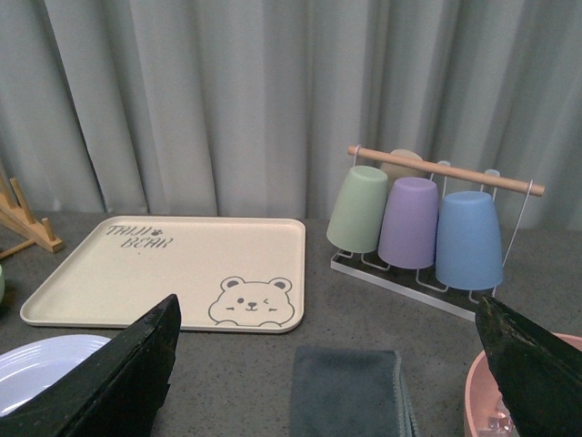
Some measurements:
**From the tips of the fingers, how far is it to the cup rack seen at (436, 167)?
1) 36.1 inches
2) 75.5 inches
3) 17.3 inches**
3)

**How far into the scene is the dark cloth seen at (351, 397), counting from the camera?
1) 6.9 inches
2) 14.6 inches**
2)

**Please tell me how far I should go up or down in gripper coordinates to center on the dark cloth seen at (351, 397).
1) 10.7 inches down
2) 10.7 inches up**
1)

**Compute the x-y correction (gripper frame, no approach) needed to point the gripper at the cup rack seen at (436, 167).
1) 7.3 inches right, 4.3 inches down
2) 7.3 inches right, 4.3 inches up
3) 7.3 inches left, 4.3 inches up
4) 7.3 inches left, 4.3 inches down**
1)

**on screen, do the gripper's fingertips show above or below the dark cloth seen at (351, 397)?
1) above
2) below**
1)

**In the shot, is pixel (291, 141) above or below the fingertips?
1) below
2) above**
2)

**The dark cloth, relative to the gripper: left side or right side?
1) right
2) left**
1)

